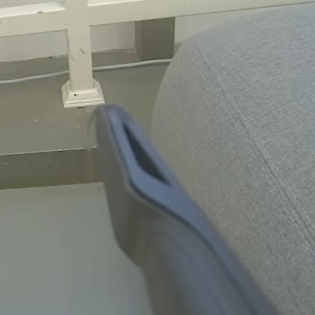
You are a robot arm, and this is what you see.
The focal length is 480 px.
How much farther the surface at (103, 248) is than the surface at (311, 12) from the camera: 19.1 cm.
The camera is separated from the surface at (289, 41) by 47.1 cm.
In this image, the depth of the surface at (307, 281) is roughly 32.1 cm.
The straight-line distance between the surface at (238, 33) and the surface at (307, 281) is 26.3 cm.
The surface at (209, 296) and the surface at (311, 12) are 48.8 cm apart.
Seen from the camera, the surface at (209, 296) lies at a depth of 7.5 cm.
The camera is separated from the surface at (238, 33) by 50.2 cm.
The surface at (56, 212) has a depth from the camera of 74.9 cm.
